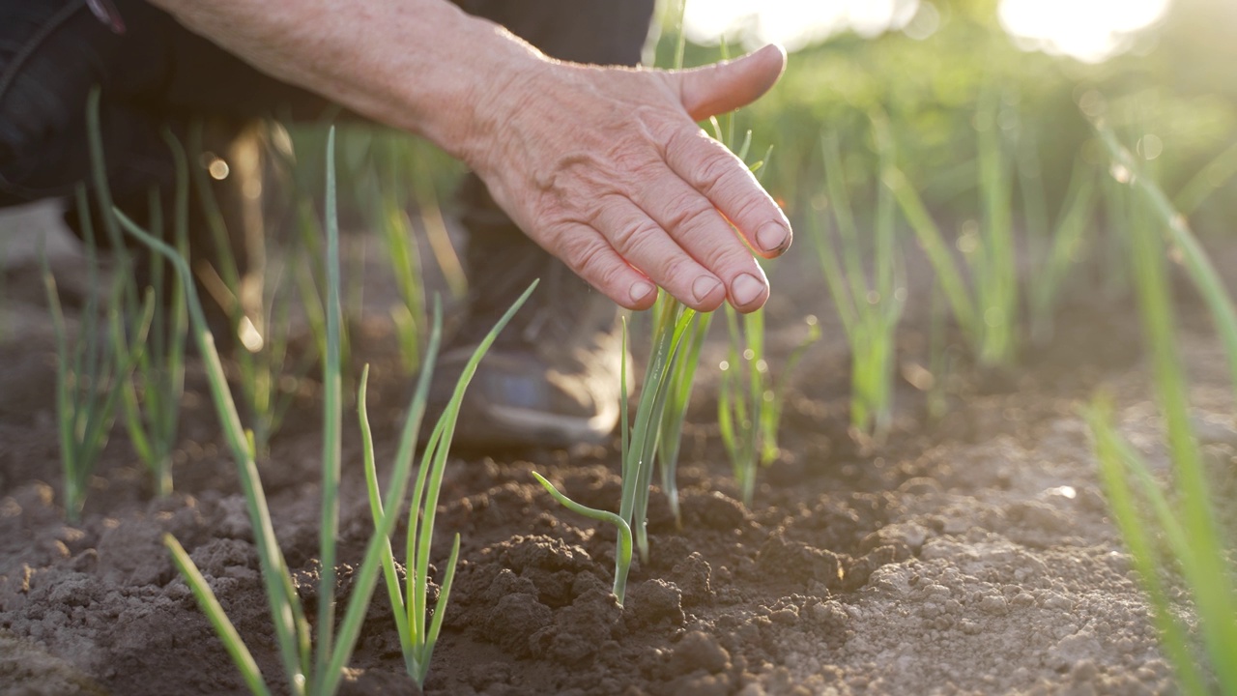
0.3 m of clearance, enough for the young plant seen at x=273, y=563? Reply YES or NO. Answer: YES
